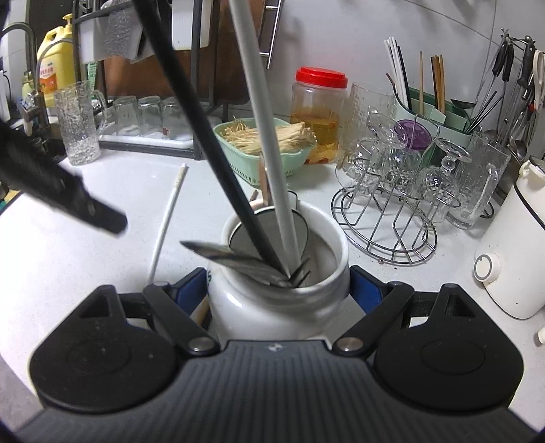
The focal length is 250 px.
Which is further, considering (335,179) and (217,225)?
(335,179)

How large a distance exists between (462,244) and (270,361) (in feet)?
1.32

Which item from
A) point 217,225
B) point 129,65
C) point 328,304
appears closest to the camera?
point 328,304

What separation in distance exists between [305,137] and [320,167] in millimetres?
112

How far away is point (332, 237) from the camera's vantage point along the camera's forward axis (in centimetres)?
12.8

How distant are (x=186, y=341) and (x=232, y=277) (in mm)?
47

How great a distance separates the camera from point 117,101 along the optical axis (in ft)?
1.40

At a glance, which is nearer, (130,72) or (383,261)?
(383,261)

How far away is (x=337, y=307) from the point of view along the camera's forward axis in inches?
4.30

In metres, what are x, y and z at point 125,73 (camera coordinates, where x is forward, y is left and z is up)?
(0.423, 0.335, 0.301)

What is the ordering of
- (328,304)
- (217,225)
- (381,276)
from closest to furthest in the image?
(328,304)
(381,276)
(217,225)

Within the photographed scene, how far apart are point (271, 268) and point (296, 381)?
5.6cm

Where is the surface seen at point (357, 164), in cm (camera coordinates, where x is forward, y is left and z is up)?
(32.1, -10.7, 6.0)

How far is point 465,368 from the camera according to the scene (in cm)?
3.8

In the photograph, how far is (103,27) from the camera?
0.29 m

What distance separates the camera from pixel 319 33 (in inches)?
15.32

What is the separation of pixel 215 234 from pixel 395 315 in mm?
249

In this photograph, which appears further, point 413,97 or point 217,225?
point 413,97

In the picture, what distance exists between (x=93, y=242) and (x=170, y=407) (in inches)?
11.83

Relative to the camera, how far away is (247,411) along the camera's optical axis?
0.04 meters

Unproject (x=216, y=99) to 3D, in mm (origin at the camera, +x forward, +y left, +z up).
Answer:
(423, 110, 202)

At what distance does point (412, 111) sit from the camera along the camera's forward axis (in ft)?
1.12

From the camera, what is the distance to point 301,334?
3.98 inches
